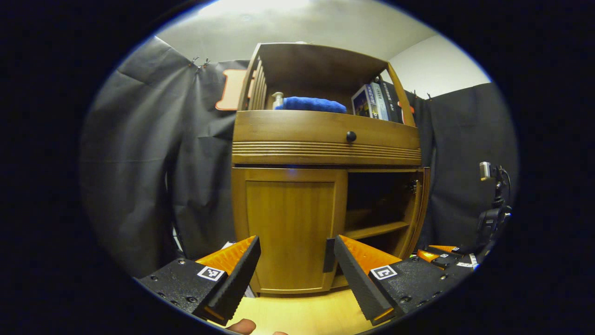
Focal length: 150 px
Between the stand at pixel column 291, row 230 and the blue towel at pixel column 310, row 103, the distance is 36.5cm.
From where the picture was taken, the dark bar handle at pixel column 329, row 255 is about 33.0cm away.
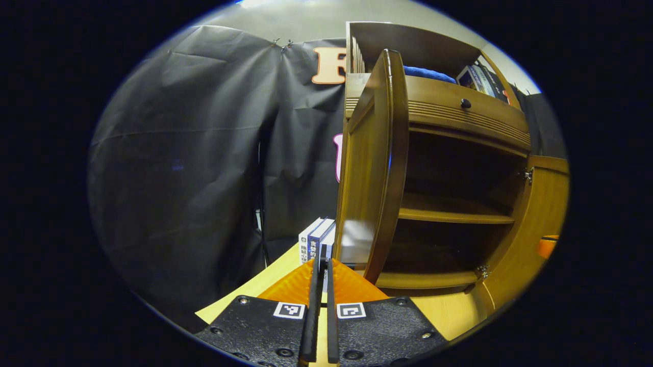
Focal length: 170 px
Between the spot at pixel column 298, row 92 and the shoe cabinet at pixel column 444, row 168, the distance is 76.9cm.
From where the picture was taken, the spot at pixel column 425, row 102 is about 25.7cm away.
